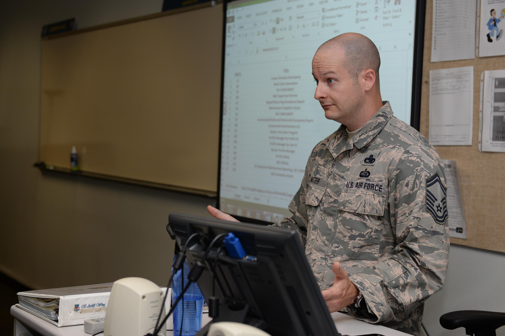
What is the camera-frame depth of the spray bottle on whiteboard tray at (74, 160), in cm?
674.5
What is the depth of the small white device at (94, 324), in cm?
362.1
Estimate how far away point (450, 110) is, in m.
4.161
